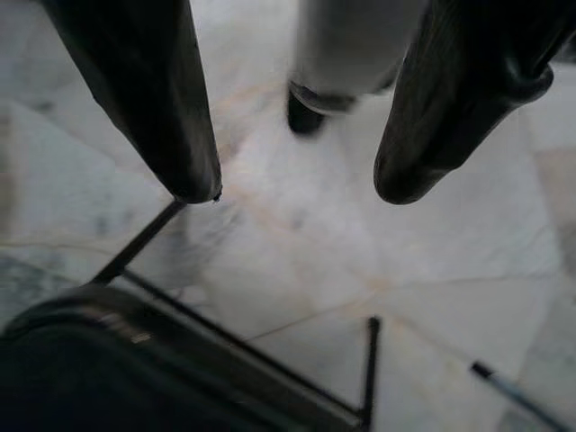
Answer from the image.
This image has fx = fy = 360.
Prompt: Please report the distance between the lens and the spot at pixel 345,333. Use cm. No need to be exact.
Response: Its depth is about 67 centimeters.

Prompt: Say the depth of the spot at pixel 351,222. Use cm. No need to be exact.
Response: That's 65 centimeters.

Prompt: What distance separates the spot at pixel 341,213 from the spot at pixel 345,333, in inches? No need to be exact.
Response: The distance is about 9 inches.

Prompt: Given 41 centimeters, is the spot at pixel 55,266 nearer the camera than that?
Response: No.

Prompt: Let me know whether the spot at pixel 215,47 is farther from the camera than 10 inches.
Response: Yes.

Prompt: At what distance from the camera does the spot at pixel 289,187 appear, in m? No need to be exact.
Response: The spot at pixel 289,187 sits about 0.64 meters away.

